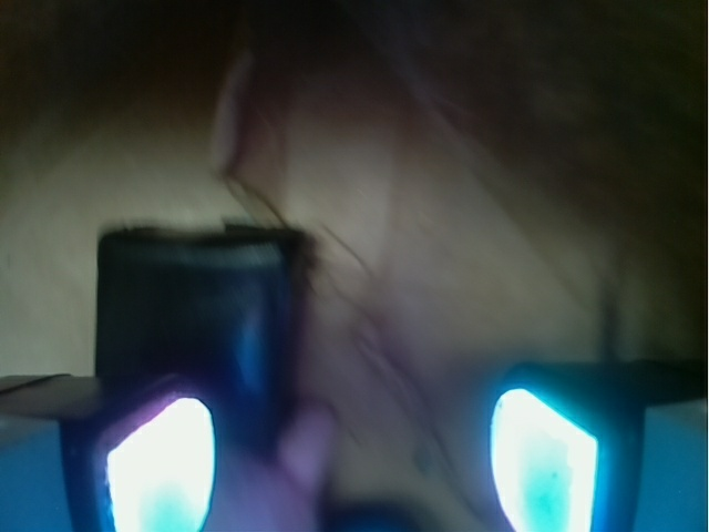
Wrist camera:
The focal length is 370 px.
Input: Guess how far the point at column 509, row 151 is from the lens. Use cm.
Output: Approx. 9.0 centimetres.
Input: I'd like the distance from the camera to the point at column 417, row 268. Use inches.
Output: Approx. 3.5 inches.
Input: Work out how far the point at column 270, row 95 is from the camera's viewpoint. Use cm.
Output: Approx. 9.2 centimetres.
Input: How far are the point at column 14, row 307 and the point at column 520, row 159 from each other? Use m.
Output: Approx. 0.136 metres.
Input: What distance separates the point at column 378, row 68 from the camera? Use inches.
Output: Approx. 3.6 inches.
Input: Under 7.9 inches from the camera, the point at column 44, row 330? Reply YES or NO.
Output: YES.
